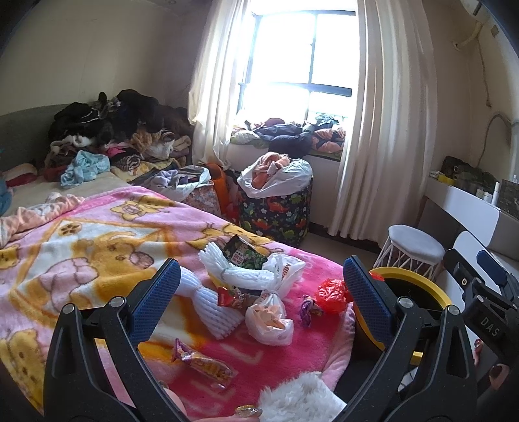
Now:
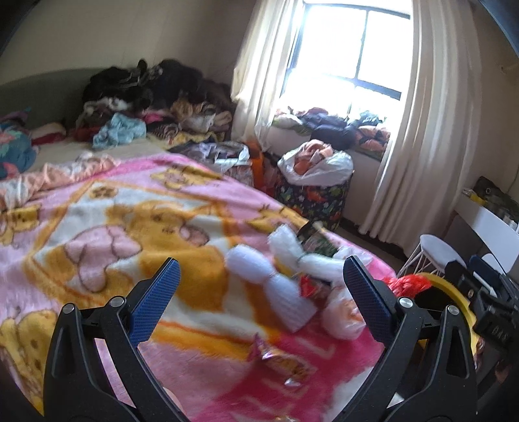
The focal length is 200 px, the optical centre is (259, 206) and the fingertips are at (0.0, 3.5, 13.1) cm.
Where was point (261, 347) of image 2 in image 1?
[179, 350]
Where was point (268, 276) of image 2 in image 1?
[194, 290]
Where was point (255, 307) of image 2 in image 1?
[187, 318]
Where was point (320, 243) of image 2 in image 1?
[248, 254]
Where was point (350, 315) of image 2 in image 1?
[272, 321]
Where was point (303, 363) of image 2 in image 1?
[224, 367]
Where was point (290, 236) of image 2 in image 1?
[216, 252]
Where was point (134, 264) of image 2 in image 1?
[91, 288]
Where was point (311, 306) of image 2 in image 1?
[235, 315]
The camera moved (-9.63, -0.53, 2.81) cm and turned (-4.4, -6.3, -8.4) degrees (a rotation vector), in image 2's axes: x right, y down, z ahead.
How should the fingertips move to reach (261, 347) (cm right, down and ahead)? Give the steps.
Match in image 1: (179, 350)
Lens distortion: too large to triangulate
Depth ≈ 17.1 cm
Right of the camera ≈ 0.1 cm
Down from the camera ≈ 14.7 cm
From the fingertips = (right, down, depth) − fingertips = (0.1, 14.7, 17.1) − (0.0, 3.5, 13.1) = (0.1, 11.2, 4.0) cm
Is that point where the fingertips would close? no
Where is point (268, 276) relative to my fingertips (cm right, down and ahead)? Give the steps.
Match in image 1: (194, 290)
Lens distortion: too large to triangulate
Depth ≈ 26.1 cm
Right of the camera ≈ 1.2 cm
Down from the camera ≈ 9.6 cm
From the fingertips = (right, down, depth) − fingertips = (1.2, 9.6, 26.1) − (0.0, 3.5, 13.1) = (1.2, 6.1, 13.0) cm
Is that point where the fingertips would close? no
